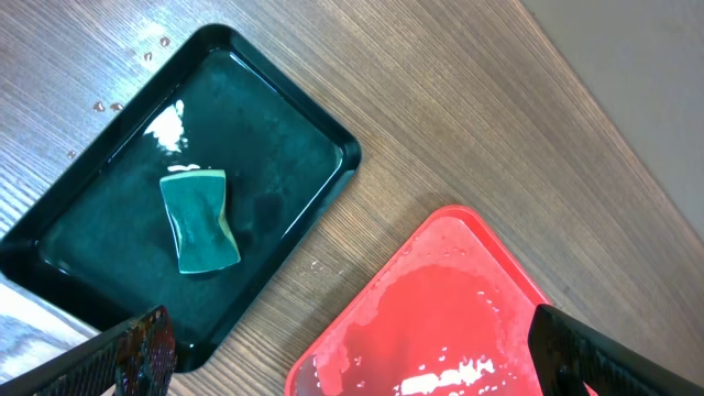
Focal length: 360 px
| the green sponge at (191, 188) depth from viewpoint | 12 inches |
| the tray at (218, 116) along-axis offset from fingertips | 11 inches |
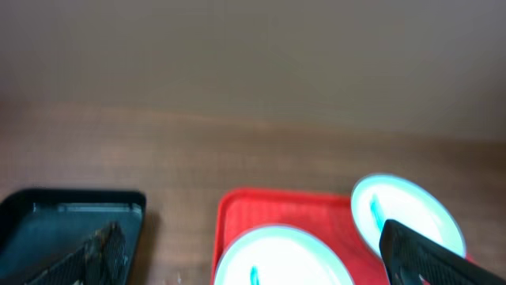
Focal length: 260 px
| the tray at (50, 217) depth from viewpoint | 15 inches |
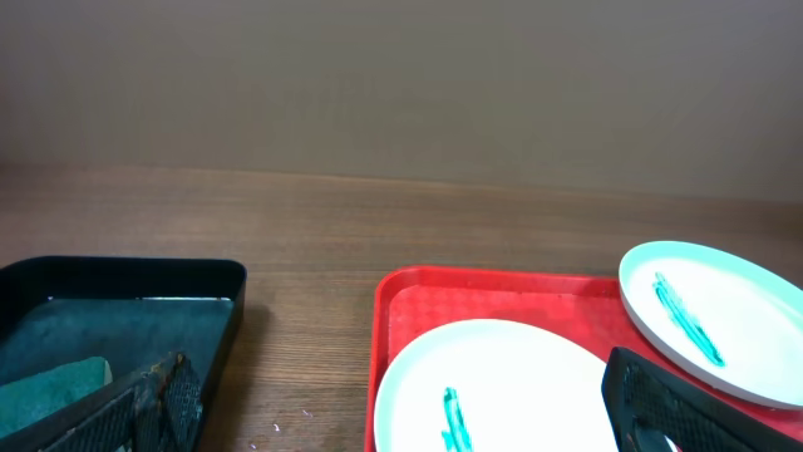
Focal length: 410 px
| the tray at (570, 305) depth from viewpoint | 15 inches |
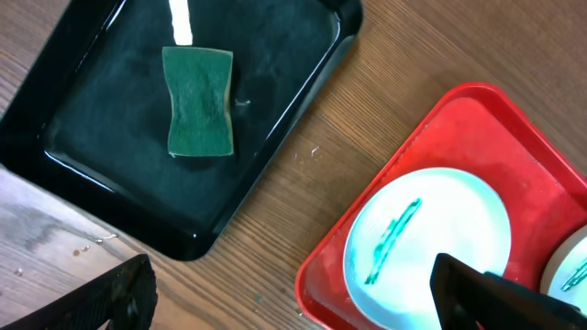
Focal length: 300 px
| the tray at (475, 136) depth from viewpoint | 12 inches |
